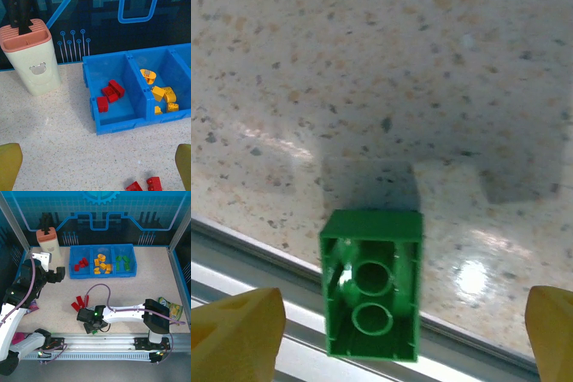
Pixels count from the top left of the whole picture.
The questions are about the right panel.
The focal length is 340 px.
how much do we shift the wrist sideways to center the fingers on the metal rail seen at (210,262)
a: left: 0.077 meters b: right: 0.077 meters
Answer:
a
Determine the axial distance between the fingertips and the metal rail seen at (210,262).
a: 0.035 meters b: 0.018 meters
Answer:
a
